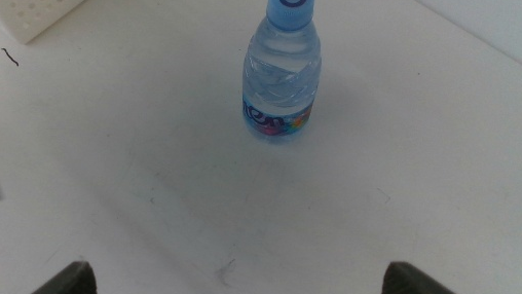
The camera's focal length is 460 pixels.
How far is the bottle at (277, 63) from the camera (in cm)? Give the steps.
Physical size ≈ 5.8 cm
Opposite edges: (244, 63), (321, 63)
Apparent size = 321 − 244 = 77 px
Distance from the camera = focal length × physical size / apparent size = 460 × 5.8 / 77 = 34.6 cm
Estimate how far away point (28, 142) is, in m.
0.458
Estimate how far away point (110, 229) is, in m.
0.418
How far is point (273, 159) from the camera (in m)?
0.435
